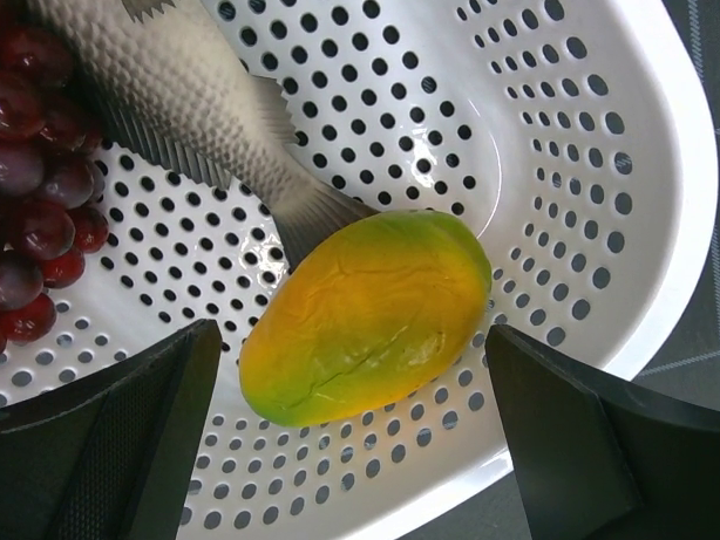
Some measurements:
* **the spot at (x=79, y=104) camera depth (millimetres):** 166
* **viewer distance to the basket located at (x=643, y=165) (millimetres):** 119
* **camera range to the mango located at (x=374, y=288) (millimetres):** 148
